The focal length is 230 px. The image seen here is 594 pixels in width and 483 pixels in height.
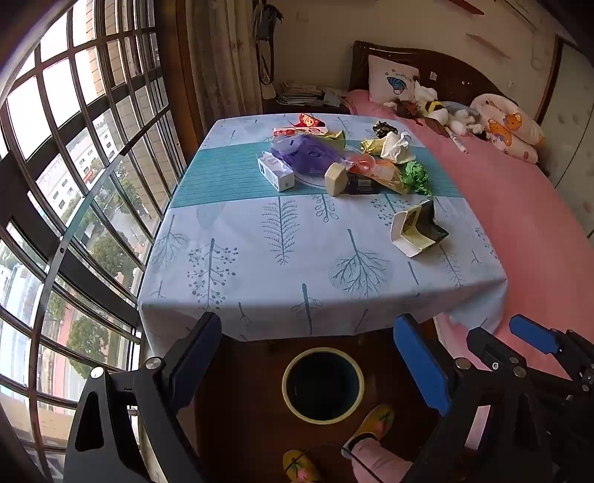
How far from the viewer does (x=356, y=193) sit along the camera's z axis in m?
0.415

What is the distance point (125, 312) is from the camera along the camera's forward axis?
1.655ft

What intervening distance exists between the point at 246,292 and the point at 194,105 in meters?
0.929

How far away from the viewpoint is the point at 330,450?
0.626 meters

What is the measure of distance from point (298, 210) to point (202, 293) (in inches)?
8.16

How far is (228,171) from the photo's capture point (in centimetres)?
45.4

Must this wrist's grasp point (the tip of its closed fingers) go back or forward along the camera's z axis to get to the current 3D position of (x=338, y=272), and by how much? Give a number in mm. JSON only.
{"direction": "forward", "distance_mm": 189}

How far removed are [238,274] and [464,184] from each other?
86.5 centimetres

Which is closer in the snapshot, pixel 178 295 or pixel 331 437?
pixel 178 295

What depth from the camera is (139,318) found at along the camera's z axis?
0.562 m

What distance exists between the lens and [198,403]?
2.255 feet

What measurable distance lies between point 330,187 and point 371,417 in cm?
80.7

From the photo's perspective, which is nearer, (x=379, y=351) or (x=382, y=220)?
(x=382, y=220)

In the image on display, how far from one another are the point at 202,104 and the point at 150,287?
3.118ft

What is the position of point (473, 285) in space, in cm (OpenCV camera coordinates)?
(28.5, 5.1, 31.4)

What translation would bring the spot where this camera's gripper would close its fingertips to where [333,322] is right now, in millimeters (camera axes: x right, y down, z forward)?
(42, 71, 215)

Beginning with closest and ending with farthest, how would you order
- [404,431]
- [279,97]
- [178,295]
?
[178,295] → [404,431] → [279,97]

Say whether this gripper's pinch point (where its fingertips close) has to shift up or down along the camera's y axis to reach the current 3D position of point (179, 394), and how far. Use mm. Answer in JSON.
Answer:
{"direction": "down", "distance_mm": 19}

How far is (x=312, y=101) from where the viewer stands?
1.149 metres

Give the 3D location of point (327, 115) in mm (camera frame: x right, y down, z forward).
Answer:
(67, -463, 652)

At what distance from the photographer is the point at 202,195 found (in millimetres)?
410

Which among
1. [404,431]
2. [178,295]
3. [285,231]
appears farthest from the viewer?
[404,431]

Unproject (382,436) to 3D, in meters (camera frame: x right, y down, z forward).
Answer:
(0.274, 0.658, 0.605)

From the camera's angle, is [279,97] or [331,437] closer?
[331,437]

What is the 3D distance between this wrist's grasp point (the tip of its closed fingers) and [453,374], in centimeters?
8.7

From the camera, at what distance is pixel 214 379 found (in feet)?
2.533

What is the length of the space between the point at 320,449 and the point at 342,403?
0.811 feet
